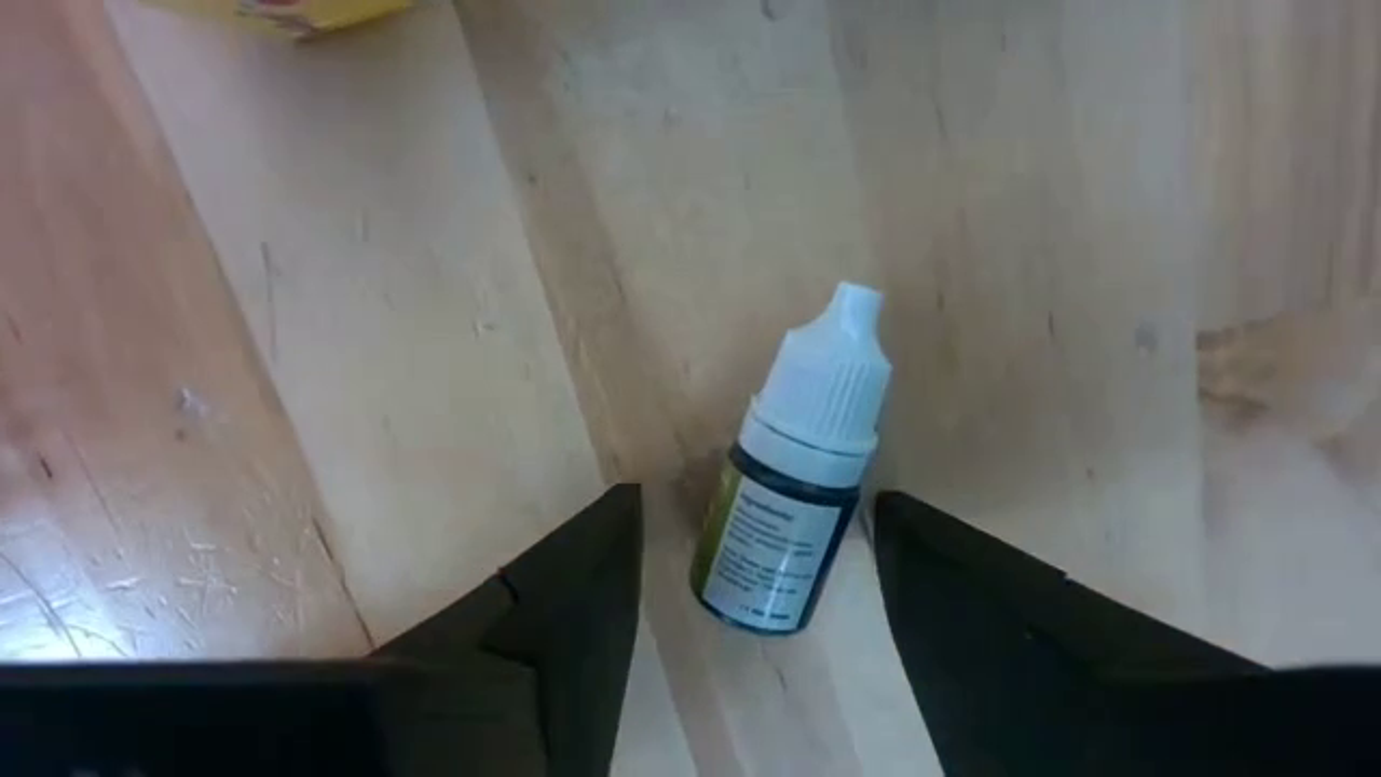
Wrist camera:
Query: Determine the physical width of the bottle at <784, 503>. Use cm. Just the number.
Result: 1.7
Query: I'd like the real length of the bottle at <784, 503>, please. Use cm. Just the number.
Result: 4.7
